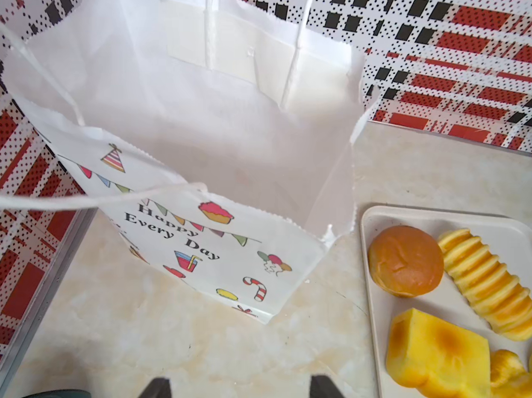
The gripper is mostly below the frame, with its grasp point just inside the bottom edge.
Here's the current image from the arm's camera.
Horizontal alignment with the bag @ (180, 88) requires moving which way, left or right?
left
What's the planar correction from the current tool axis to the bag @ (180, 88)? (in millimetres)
55 left, 76 up
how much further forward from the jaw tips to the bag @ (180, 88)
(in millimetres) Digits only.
245
